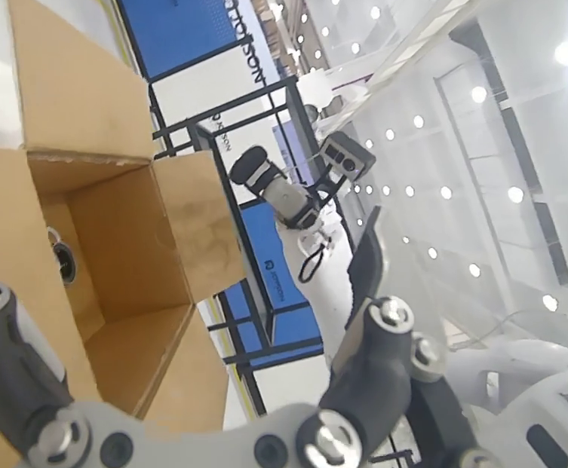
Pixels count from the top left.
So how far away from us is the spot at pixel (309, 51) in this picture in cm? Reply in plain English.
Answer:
The camera sees the spot at pixel (309, 51) at a depth of 603 centimetres.
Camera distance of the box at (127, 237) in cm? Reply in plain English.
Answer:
Along the camera's viewing axis, the box at (127, 237) is 52 centimetres out.
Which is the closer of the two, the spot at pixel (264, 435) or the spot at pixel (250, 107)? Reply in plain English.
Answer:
Between the spot at pixel (264, 435) and the spot at pixel (250, 107), the one that comes first in depth is the spot at pixel (264, 435).
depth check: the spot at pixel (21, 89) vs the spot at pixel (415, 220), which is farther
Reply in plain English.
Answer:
Of the spot at pixel (21, 89) and the spot at pixel (415, 220), the one sitting further away is the spot at pixel (415, 220).
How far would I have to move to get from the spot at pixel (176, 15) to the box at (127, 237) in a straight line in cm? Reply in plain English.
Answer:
A string stretched from the spot at pixel (176, 15) to the box at (127, 237) would measure 314 centimetres.
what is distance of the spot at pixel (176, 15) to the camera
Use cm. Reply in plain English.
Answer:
The distance between the lens and the spot at pixel (176, 15) is 289 centimetres.
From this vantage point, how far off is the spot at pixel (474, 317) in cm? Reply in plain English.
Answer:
Along the camera's viewing axis, the spot at pixel (474, 317) is 606 centimetres out.
